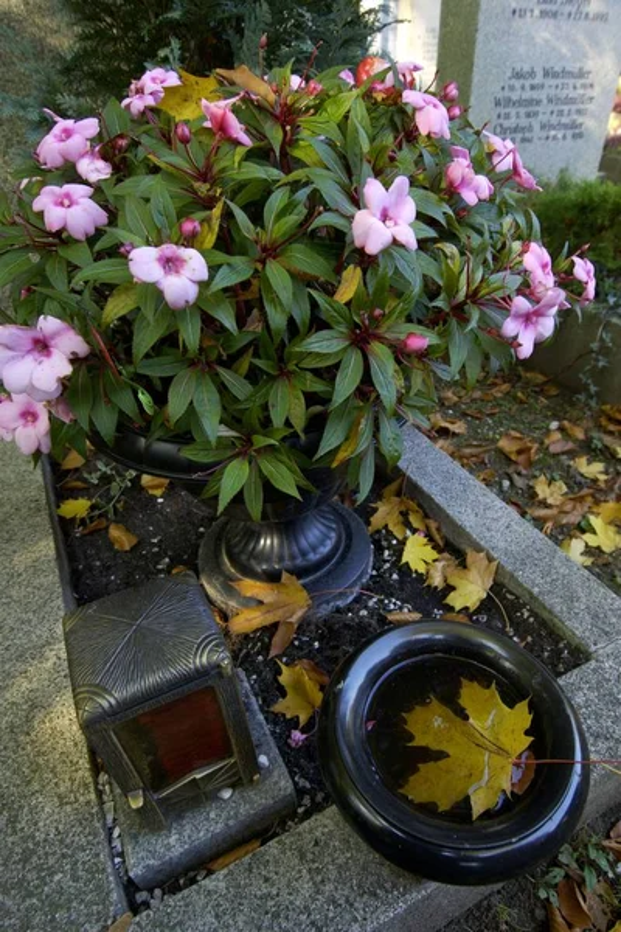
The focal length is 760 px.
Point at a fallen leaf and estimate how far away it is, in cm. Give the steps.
Pixel: (468, 749)
Edges: (426, 802), (525, 699)
Size in pixels = √((525 - 426)² + (802 - 699)²) = 143 px
True size ≈ 11.7 cm
Distance from the camera = focal length × true size / size in pixels = 760 × 11.7 / 143 = 62.2 cm
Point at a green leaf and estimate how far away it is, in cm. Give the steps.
Pixel: (207, 406)
Edges: (202, 373), (213, 441)
Size in pixels = √((213 - 202)² + (441 - 373)²) = 69 px
True size ≈ 5.3 cm
Distance from the camera = focal length × true size / size in pixels = 760 × 5.3 / 69 = 58.4 cm
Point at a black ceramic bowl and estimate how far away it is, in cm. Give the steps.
Pixel: (452, 830)
Edges: (343, 662), (555, 852)
Size in pixels = √((555 - 343)² + (852 - 662)²) = 285 px
True size ≈ 22.3 cm
Distance from the camera = focal length × true size / size in pixels = 760 × 22.3 / 285 = 59.5 cm
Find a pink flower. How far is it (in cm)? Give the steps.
Pixel: (385, 216)
Edges: (370, 255), (401, 176)
Size in pixels = √((401 - 370)² + (255 - 176)²) = 85 px
True size ≈ 6.1 cm
Distance from the camera = focal length × true size / size in pixels = 760 × 6.1 / 85 = 54.5 cm
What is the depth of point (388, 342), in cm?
58.4
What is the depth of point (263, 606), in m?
0.838
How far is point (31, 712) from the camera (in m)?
0.732
